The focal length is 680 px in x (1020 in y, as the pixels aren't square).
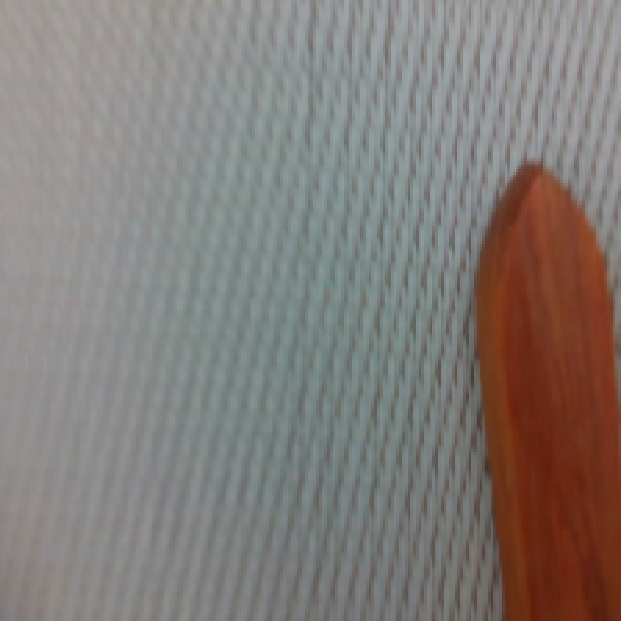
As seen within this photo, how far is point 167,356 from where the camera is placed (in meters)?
0.10

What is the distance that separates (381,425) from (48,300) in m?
0.05

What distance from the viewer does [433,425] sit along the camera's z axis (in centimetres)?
10.3

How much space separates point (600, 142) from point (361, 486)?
0.05 m

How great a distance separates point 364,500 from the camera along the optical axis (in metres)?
0.10

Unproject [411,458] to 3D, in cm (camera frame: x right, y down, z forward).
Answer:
(1.4, 1.5, 10.3)

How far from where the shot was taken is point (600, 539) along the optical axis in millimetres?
98

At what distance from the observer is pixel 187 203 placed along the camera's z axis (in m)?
0.10

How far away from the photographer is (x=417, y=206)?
10.2cm

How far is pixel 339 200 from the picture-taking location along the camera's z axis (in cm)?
10.1

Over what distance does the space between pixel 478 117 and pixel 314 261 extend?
29mm

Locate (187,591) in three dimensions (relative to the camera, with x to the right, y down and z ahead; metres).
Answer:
(-0.019, 0.027, 0.100)

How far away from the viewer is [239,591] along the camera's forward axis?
0.329 ft

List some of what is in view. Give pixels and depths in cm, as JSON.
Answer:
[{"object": "brown handle", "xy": [547, 417], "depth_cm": 9.7}, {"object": "woven mat", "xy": [209, 278], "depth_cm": 9.9}]
